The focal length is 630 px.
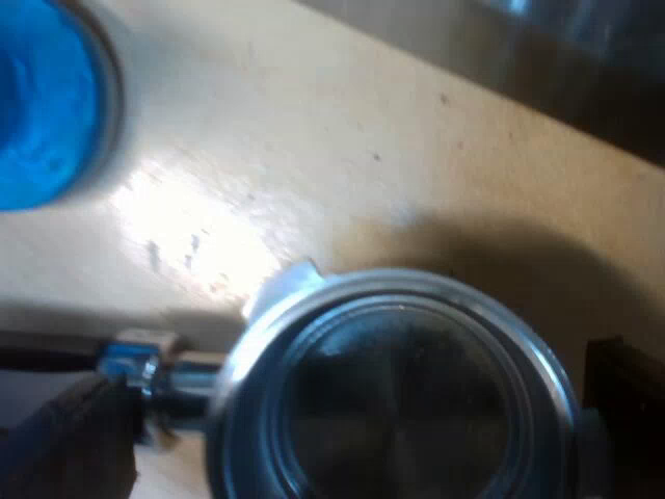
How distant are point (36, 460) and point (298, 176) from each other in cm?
7.9

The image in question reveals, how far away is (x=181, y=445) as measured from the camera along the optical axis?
0.153 m

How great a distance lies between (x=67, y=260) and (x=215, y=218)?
3.9 cm

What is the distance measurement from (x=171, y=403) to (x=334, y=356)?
1.73 inches

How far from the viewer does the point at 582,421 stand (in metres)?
0.092

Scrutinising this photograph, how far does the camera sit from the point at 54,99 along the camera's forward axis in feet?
0.434

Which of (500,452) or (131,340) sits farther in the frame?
(131,340)

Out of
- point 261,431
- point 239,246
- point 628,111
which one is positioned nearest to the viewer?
point 261,431

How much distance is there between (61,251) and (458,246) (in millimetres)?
94

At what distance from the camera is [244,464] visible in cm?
9.7

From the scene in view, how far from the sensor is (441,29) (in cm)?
12.8

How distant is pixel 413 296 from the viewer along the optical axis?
3.74 inches

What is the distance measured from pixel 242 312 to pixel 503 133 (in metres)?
0.069

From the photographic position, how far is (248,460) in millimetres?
98

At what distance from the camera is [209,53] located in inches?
5.49

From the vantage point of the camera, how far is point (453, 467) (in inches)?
4.07

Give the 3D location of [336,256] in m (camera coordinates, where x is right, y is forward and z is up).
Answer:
(-0.001, 0.139, 0.001)

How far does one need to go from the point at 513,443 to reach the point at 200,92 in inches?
3.82

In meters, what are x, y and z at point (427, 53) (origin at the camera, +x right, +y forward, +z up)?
(0.017, 0.130, 0.042)

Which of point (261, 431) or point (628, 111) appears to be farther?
point (628, 111)

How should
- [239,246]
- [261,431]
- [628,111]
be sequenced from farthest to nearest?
[239,246] > [628,111] > [261,431]

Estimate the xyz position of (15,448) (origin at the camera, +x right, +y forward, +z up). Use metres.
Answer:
(-0.040, 0.079, -0.023)
